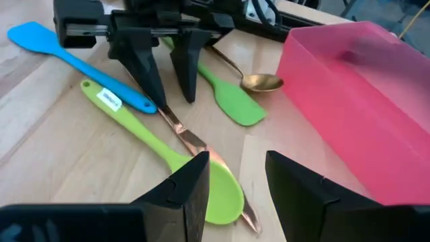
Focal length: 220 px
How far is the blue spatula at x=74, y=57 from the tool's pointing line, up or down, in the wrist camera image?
up: 0.038 m

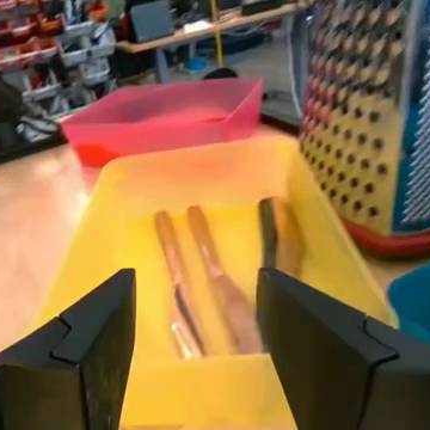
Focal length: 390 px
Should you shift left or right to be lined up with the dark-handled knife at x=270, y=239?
right

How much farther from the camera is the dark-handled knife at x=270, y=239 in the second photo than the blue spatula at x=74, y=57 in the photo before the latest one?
0.102 m

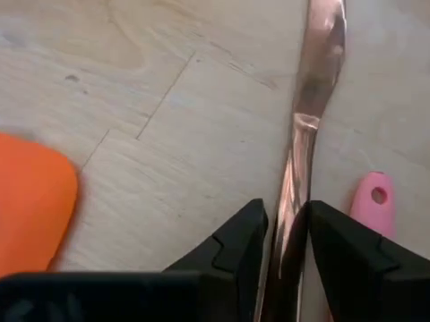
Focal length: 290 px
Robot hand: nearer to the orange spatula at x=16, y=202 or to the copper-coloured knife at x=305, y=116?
the copper-coloured knife

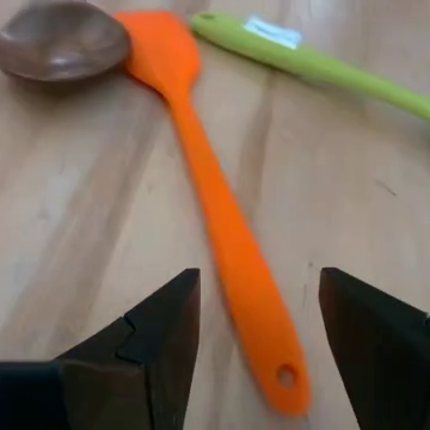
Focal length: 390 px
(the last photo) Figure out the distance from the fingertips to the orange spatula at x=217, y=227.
0.039 m

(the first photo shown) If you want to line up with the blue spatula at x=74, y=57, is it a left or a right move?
left

